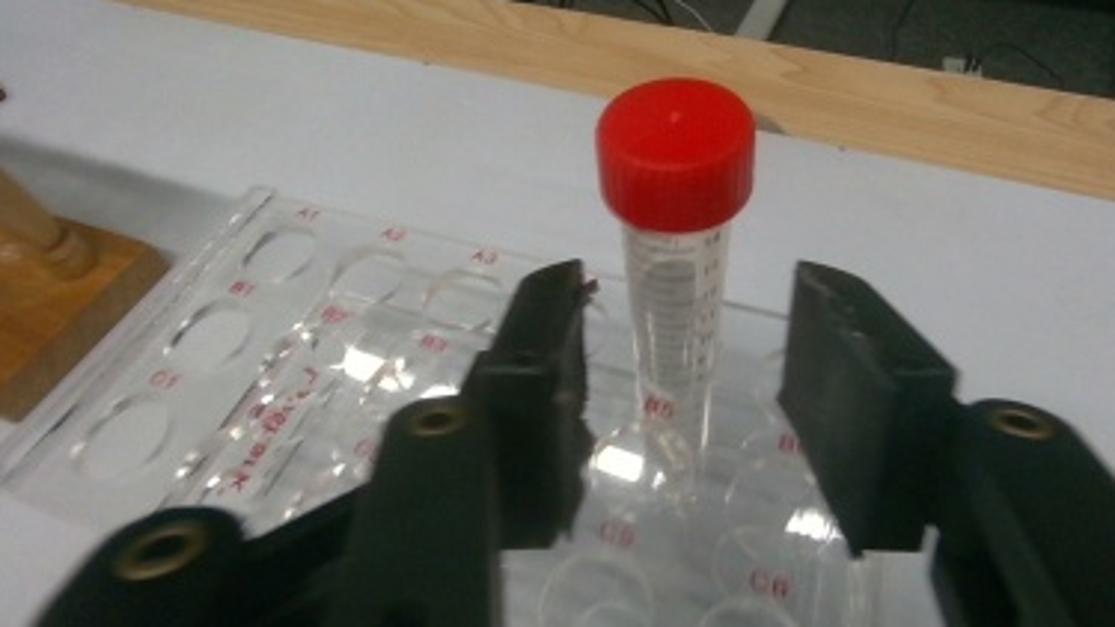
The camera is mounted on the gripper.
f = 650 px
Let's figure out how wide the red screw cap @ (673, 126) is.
Best guess: 20 mm.
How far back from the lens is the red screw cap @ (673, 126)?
82 mm.
